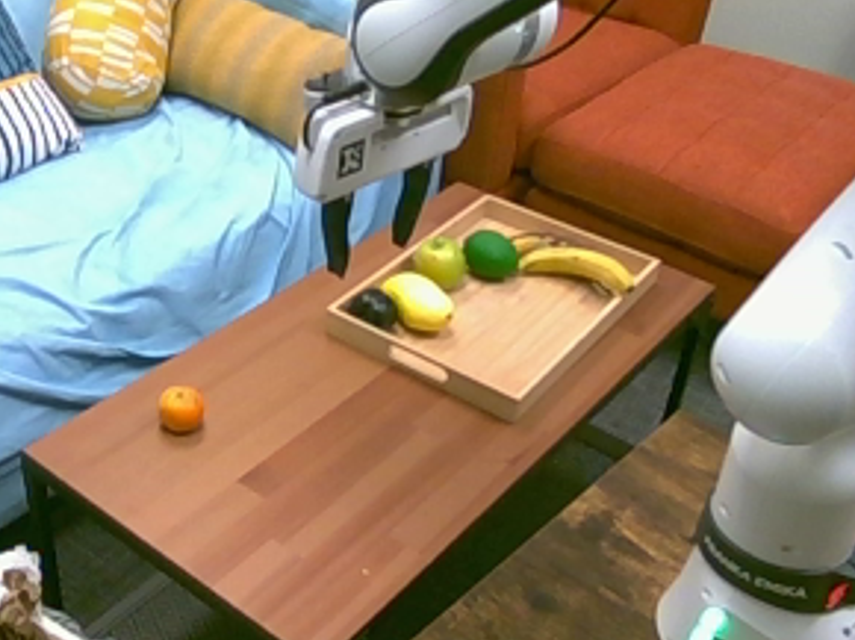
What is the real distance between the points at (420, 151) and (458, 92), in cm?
6.4
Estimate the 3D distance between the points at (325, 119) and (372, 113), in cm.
4.8
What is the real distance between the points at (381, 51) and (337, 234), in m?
0.251
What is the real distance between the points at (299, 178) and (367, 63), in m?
0.168
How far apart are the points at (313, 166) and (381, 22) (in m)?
0.179
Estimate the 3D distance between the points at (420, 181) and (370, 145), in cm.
10.8
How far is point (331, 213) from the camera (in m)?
1.076
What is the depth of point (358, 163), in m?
1.037
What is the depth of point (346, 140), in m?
1.015
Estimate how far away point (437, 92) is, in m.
0.872
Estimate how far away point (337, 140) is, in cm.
100.2
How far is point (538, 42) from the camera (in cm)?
93.1
